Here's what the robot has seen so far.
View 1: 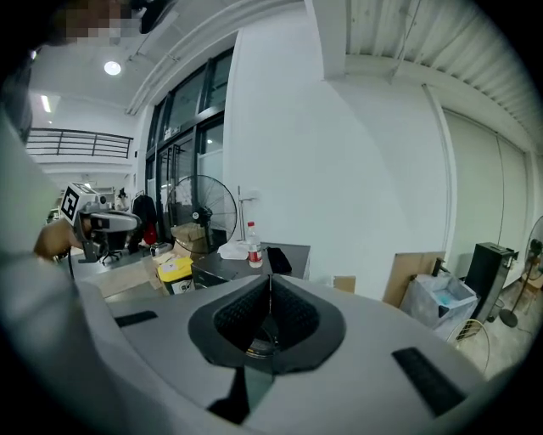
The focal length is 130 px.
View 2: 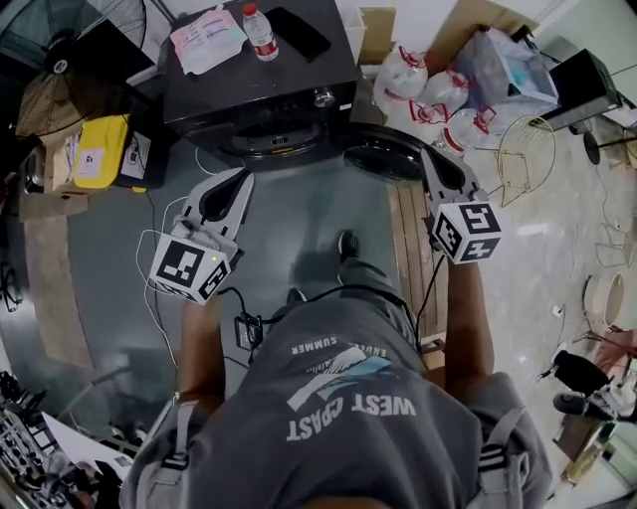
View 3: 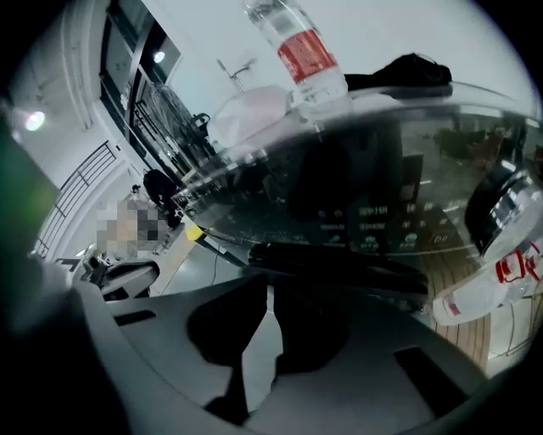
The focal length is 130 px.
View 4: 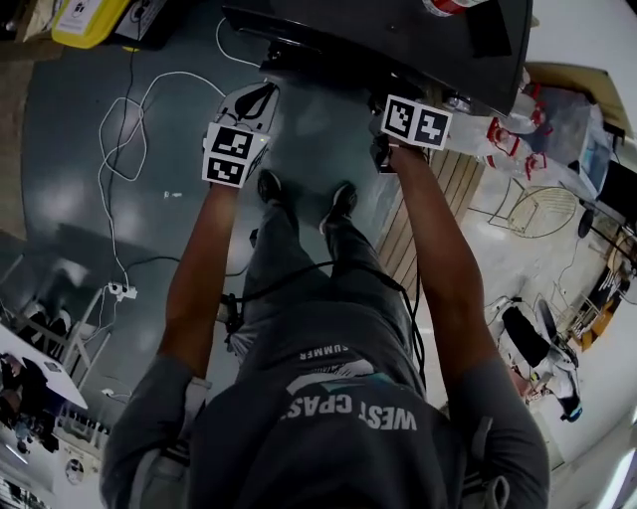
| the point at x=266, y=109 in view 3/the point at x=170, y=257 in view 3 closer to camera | The point at x=266, y=109 in view 3 |
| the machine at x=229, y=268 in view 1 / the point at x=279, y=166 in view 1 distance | 36.5 inches |
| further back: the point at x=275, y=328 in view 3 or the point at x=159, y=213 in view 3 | The point at x=159, y=213 in view 3 |
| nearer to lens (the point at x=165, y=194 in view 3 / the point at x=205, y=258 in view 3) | The point at x=205, y=258 in view 3 |
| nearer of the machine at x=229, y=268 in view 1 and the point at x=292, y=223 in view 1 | The machine at x=229, y=268 in view 1 |
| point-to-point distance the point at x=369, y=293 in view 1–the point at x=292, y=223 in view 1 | 40.8 inches |
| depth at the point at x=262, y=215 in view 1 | 49.1 inches |
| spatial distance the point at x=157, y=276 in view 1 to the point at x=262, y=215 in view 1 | 68.5 inches |
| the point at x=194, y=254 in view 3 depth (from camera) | 66.7 inches |
